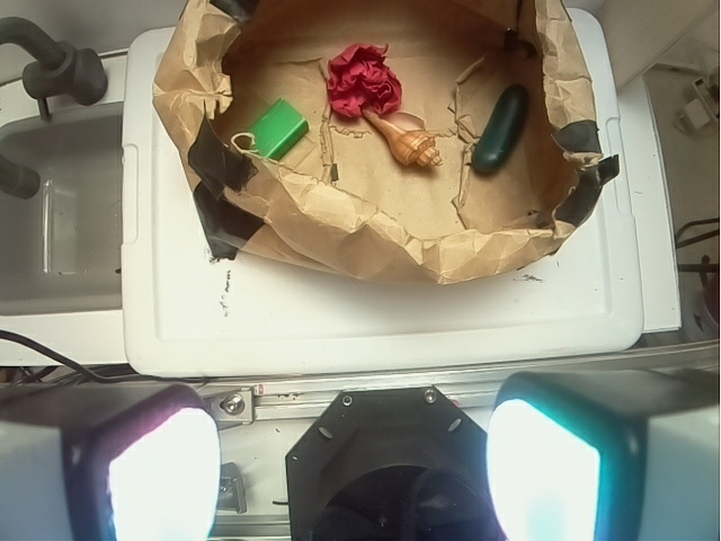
**Question:** Tell me the distance between point (519, 357) and point (215, 407). [millimetres]
**Answer:** 262

**Question:** what's the real distance point (228, 253) to point (201, 24)
[millimetres]
**Answer:** 168

**Question:** Using depth, how far is point (507, 62) from point (34, 353) in millimetres?
**Answer:** 504

**Question:** Compare the depth of point (201, 24) and point (215, 407). Which is farther?
**Answer:** point (215, 407)

**Question:** Distance of point (34, 353) from the lens in millimetres?
**Answer:** 336

**Question:** I'd like the distance from the camera to point (519, 357). [millimetres]
**Answer:** 305

**Question:** does point (507, 62) sit further than 600 millimeters away from the lens
Answer yes or no.
**Answer:** No

